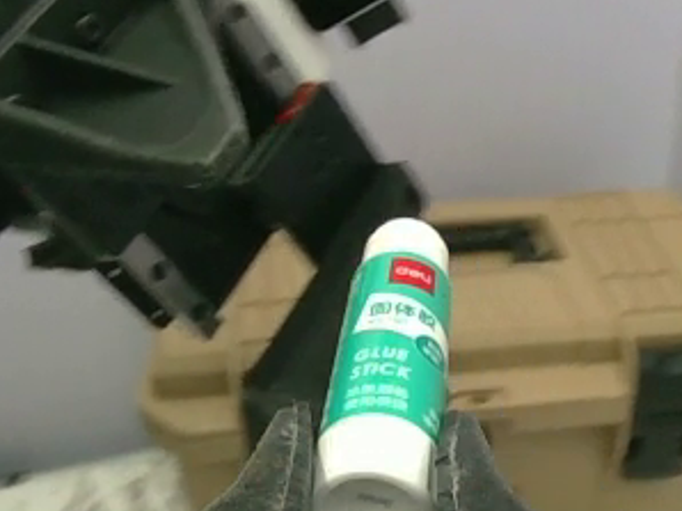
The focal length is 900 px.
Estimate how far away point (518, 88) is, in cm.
81.2
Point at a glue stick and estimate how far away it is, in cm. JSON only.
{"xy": [387, 381], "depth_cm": 13.8}
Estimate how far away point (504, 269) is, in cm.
66.9
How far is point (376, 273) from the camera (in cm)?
16.7
